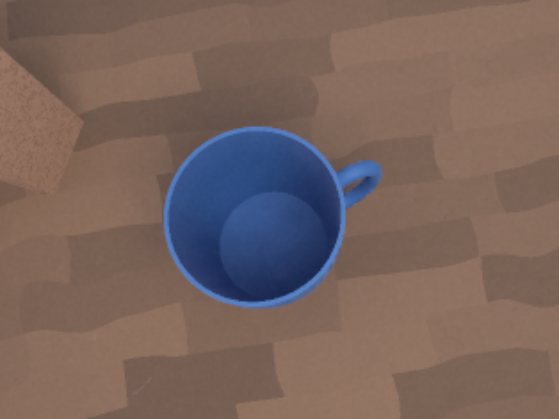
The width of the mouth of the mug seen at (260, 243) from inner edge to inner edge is 0.09 m.
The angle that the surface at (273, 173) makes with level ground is 84°.
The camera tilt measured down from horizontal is 78°.
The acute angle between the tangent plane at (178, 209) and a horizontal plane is 89°.
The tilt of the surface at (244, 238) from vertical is 90°.
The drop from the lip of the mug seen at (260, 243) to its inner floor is 0.12 m.
